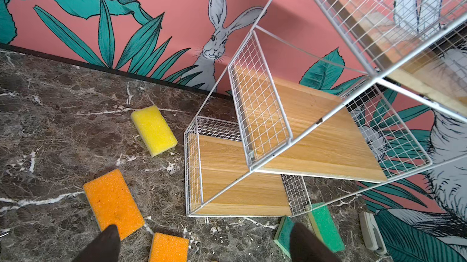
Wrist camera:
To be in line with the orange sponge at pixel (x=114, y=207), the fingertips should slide 6.5 inches to the left.
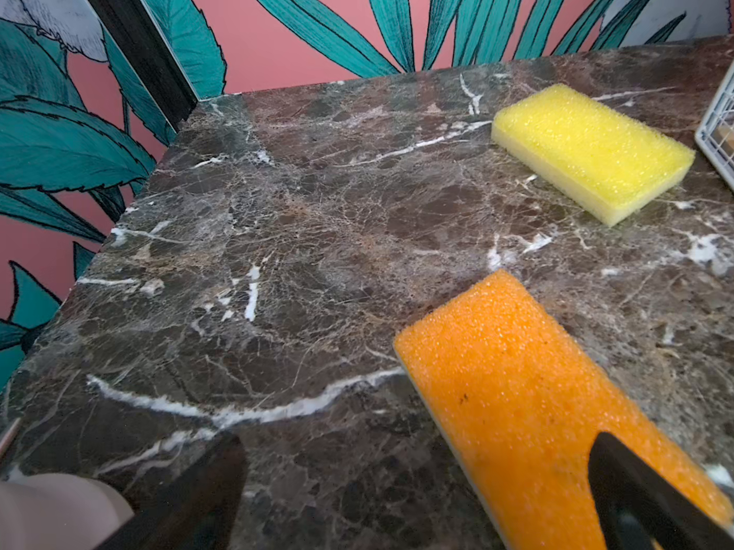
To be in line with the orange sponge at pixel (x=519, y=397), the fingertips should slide 1.7 inches to the right.
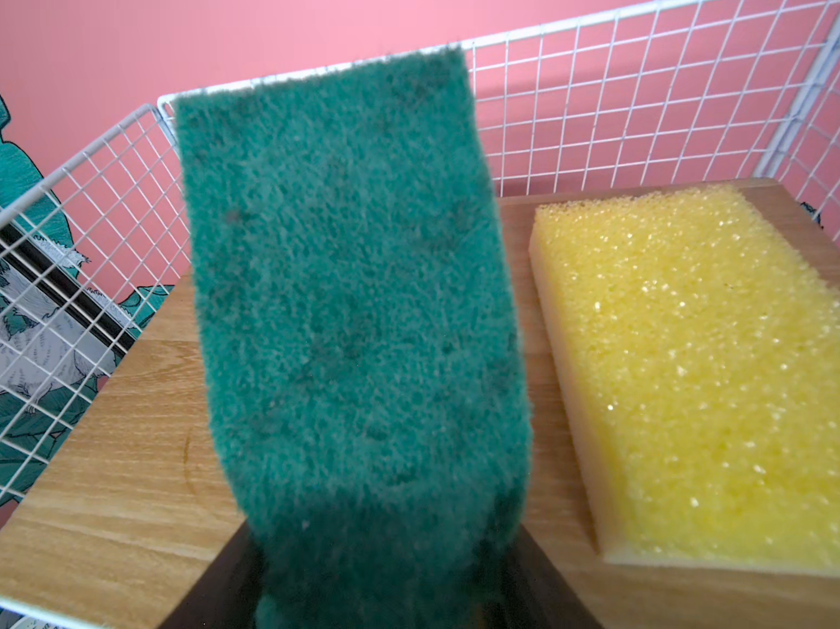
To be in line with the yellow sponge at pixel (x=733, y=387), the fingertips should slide 3.4 inches to the right.
